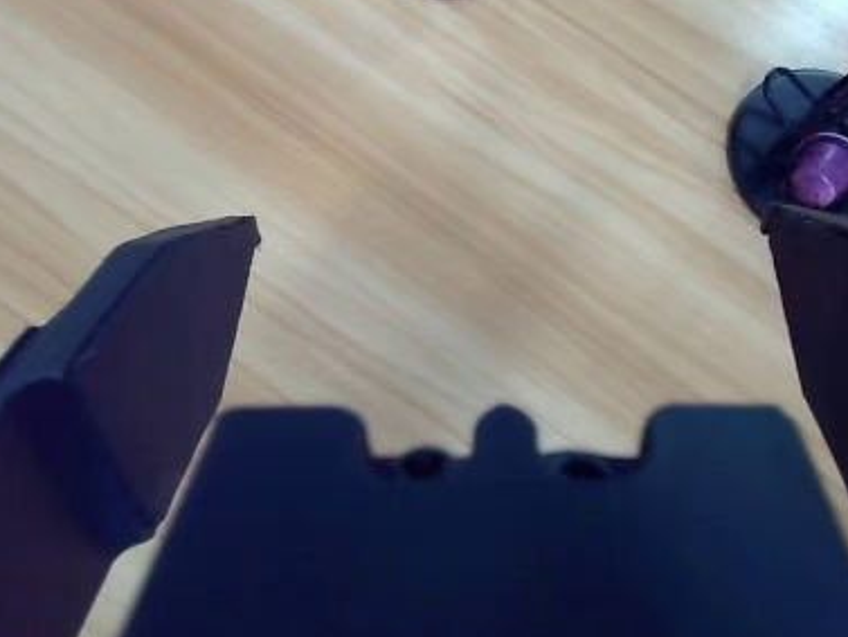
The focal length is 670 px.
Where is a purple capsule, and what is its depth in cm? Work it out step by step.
Location: (833, 167)
Edge pixels: (808, 141), (842, 197)
Size in pixels = √((842 - 808)² + (197 - 141)²) = 66 px
Real size ≈ 3.3 cm
Depth = focal length · real size / size in pixels = 670 · 3.3 / 66 = 33.5 cm
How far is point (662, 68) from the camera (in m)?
0.389
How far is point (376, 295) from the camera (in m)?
0.332
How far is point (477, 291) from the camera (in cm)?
34.0
